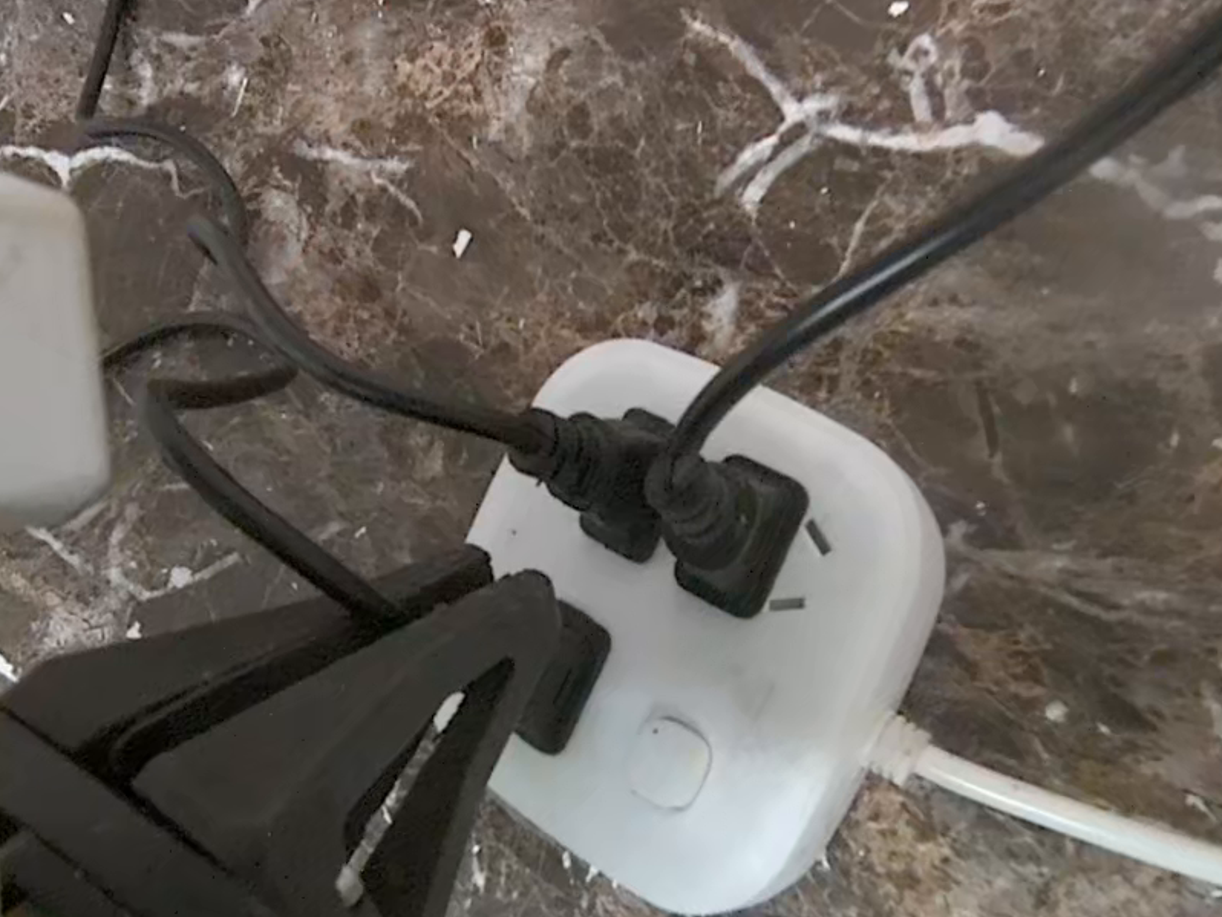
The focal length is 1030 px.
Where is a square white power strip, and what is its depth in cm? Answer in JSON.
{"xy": [702, 781], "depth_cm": 20.2}
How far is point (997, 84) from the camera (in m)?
0.229
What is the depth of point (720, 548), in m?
0.193
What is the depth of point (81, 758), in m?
0.132
